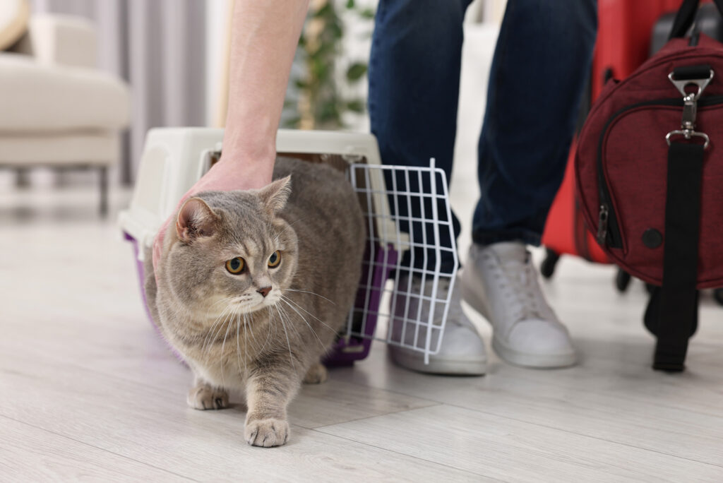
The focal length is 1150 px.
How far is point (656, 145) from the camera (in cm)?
133.4
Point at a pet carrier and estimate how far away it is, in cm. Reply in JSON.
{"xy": [377, 206], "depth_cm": 142.6}
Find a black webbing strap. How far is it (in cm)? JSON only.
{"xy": [679, 255], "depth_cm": 132.7}
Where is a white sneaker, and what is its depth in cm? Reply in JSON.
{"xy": [515, 306], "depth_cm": 146.6}
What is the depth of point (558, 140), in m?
1.49
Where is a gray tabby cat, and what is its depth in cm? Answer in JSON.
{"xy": [260, 289], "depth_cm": 115.1}
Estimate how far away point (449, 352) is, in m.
1.38
